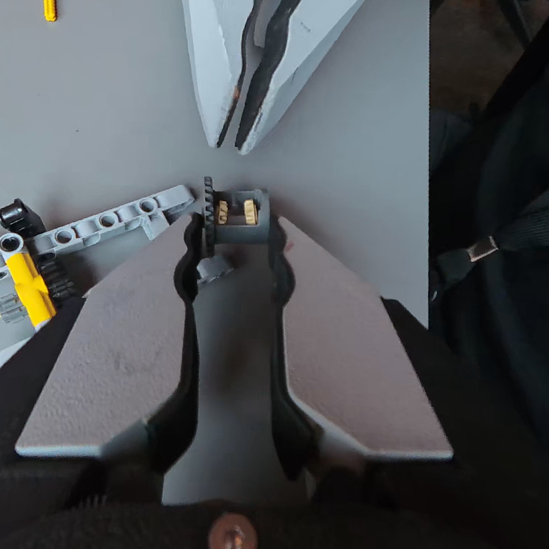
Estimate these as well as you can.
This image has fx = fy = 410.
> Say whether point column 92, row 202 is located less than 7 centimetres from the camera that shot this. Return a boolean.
False
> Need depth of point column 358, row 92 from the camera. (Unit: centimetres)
The depth is 20.7 centimetres.
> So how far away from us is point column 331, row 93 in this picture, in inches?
Approximately 8.0 inches.
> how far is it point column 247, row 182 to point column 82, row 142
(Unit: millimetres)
Around 71 millimetres.
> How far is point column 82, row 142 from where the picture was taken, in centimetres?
That's 16.1 centimetres.
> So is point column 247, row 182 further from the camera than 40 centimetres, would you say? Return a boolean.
False
